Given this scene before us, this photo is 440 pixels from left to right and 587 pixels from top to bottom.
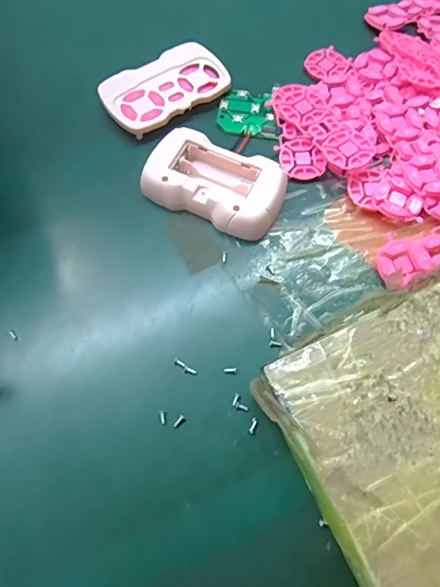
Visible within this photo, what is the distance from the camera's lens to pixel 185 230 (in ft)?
0.91

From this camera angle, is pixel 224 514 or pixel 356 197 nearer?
pixel 224 514

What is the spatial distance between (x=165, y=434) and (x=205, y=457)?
0.075ft

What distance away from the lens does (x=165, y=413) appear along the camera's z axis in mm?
231

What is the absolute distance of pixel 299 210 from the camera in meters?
0.29

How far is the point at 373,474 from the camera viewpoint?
0.653 ft

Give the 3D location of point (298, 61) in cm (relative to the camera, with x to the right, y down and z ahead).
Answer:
(6.1, -18.0, 34.7)

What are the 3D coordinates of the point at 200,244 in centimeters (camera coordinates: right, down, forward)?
(-1.2, -3.0, 27.4)

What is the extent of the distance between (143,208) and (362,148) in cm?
14.5

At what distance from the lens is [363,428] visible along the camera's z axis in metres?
0.21

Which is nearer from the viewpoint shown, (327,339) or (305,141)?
(327,339)

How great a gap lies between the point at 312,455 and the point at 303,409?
21 mm

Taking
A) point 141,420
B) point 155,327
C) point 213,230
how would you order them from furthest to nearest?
point 213,230
point 155,327
point 141,420

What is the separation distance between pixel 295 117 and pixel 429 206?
10.5cm

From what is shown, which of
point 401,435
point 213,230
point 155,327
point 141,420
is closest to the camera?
point 401,435

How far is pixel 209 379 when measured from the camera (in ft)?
0.78

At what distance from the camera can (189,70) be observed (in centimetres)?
32.3

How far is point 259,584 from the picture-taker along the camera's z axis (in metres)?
0.20

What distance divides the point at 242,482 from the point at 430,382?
0.10m

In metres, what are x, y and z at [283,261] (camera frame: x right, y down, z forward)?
(0.038, -0.020, 0.270)

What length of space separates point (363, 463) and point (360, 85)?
26.1 centimetres

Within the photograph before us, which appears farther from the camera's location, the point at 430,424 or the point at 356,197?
the point at 356,197

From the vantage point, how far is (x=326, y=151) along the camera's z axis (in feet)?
0.95
